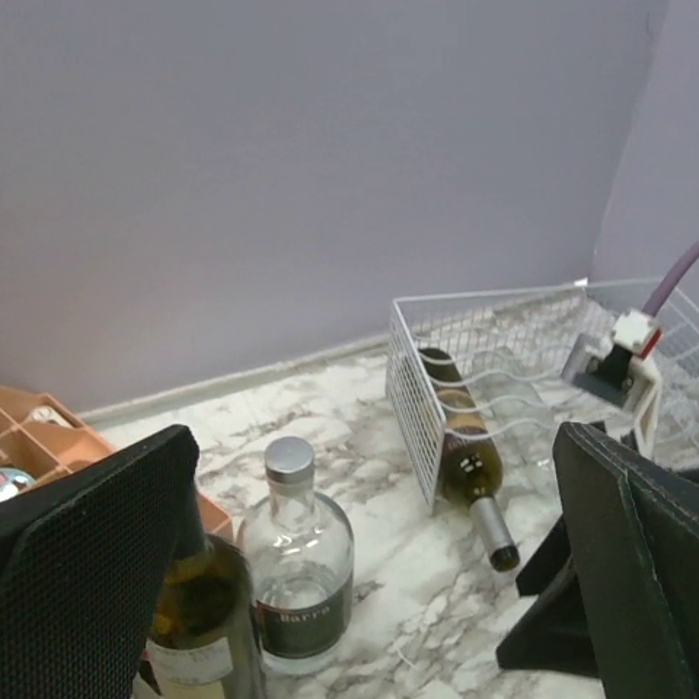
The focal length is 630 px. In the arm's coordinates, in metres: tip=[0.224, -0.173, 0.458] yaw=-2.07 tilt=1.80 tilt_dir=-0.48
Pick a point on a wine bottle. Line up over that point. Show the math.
Wine bottle: at (204, 654)
Spot straight below the gripper: below the image
Offset right in the image ≈ -0.092 m
Offset up in the image ≈ 0.089 m
Image right, in the arm's axes = (cos(yaw), sin(yaw)) = (cos(-2.07), sin(-2.07)) = (-0.479, -0.878)
Image up, in the arm's axes = (-sin(yaw), cos(yaw)) = (0.878, -0.479)
Move = offset right * image right + offset up * image up = -0.092 * (-0.479, -0.878) + 0.089 * (0.878, -0.479) = (0.122, 0.038) m
Goal = tip + move = (0.224, -0.173) + (0.122, 0.038) = (0.346, -0.135) m
Distance to move = sqrt(0.122^2 + 0.038^2) = 0.128 m
Lined up before moving (within 0.02 m)? 0.128 >= 0.02, so no
